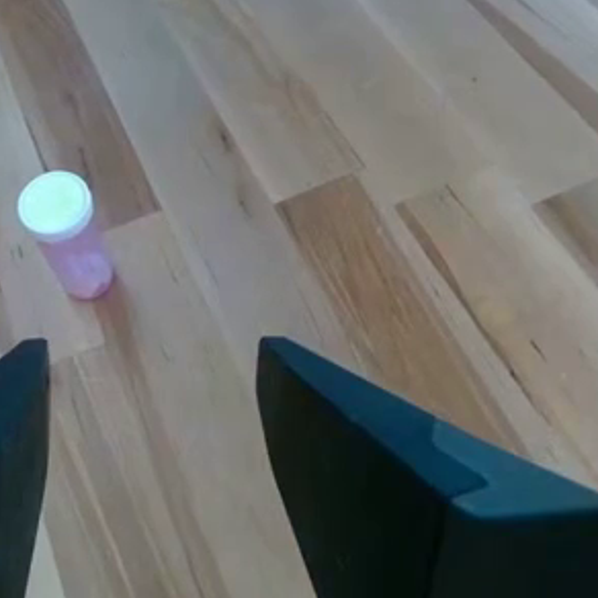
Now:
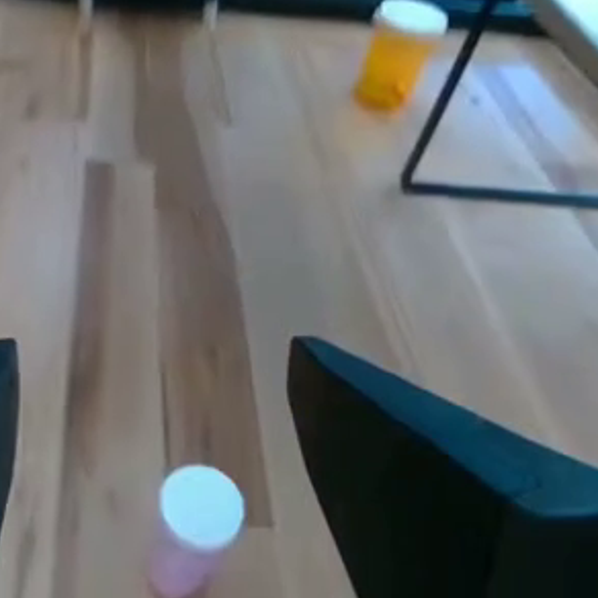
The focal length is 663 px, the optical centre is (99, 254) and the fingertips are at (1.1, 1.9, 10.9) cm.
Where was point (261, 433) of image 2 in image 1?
[128, 137]
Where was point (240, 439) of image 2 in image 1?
[113, 152]
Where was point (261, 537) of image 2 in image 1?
[157, 223]
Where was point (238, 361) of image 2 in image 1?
[94, 93]
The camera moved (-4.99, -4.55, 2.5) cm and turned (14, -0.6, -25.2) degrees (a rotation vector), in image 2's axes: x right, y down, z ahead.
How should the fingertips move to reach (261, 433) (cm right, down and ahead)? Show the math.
Same point in image 1: (128, 137)
Lens distortion: small
Without the rotation = (128, 137) rotated by (-14, 0.6, 25.2) degrees = (146, 320)
Disparity in x = 146 - 261 = -115 px
Pixels from centre = 146 - 99 = 47 px
Depth = (focal length * move right - pixels from centre * move ahead) / disparity = (663 * (-4.99) - 47 * 2.5) / (-115) = (-3308.37 - 117.5) / (-115) = -3425.87 / (-115) = 29.8 cm
Right of the camera = (x - centre x) * depth / focal length = (261 - 99) * 29.8 / 663 = 7.3 cm
Down from the camera = (y - centre y) * depth / focal length = (433 - 254) * 29.8 / 663 = 8.0 cm
From the fingertips = (right, down, depth) - fingertips = (7.3, 8.0, 29.8) - (1.1, 1.9, 10.9) = (6.2, 6.1, 18.9) cm
Would closing now pinch that exact spot? no
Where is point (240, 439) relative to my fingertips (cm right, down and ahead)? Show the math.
Same point in image 1: (113, 152)
Lens distortion: small
Without the rotation = (113, 152) rotated by (-14, 0.6, 25.2) degrees = (126, 327)
Disparity in x = 126 - 240 = -114 px
Pixels from centre = 126 - 99 = 27 px
Depth = (focal length * move right - pixels from centre * move ahead) / disparity = (663 * (-4.99) - 27 * 2.5) / (-114) = (-3308.37 - 67.5) / (-114) = -3375.87 / (-114) = 29.6 cm
Right of the camera = (x - centre x) * depth / focal length = (240 - 99) * 29.6 / 663 = 6.3 cm
Down from the camera = (y - centre y) * depth / focal length = (439 - 254) * 29.6 / 663 = 8.3 cm
From the fingertips = (right, down, depth) - fingertips = (6.3, 8.3, 29.6) - (1.1, 1.9, 10.9) = (5.2, 6.4, 18.7) cm
Would closing now pinch that exact spot? no
